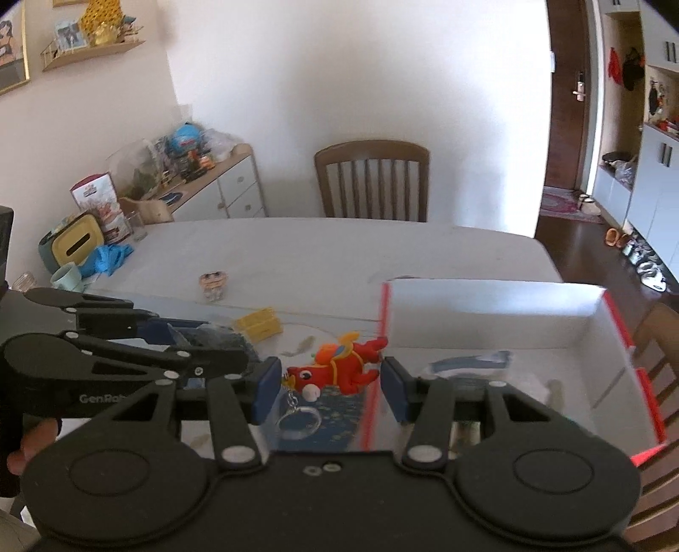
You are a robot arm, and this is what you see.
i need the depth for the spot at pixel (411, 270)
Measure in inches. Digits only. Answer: 20.6
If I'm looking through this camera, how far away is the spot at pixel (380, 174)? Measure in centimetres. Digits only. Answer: 119.9
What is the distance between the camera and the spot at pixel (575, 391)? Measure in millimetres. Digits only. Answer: 290
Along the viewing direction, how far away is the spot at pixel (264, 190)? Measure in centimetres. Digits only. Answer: 143.5
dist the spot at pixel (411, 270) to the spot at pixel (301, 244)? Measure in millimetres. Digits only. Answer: 230
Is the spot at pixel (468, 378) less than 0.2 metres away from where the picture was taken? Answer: no
